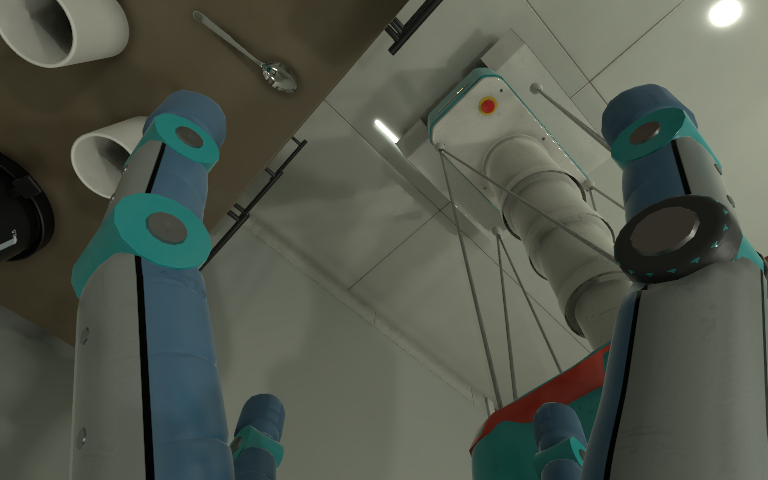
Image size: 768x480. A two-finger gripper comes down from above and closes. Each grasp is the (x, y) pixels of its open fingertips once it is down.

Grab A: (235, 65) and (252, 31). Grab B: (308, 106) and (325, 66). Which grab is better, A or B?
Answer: A

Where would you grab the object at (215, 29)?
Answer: [[251, 68], [260, 45]]

